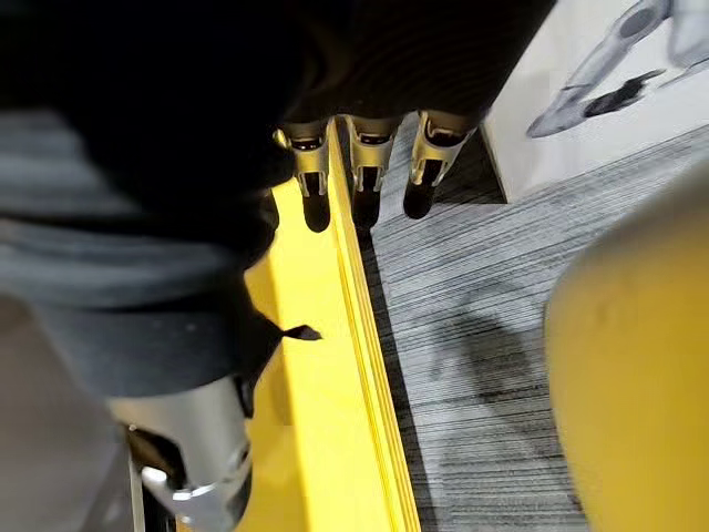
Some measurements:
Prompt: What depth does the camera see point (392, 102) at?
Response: Depth: 0.072 m.

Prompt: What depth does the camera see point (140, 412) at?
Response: Depth: 0.062 m.

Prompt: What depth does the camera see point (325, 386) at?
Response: Depth: 0.461 m.

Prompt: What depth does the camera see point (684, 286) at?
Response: Depth: 0.099 m.

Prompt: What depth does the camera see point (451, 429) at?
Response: Depth: 0.564 m.

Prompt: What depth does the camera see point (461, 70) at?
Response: Depth: 0.068 m.

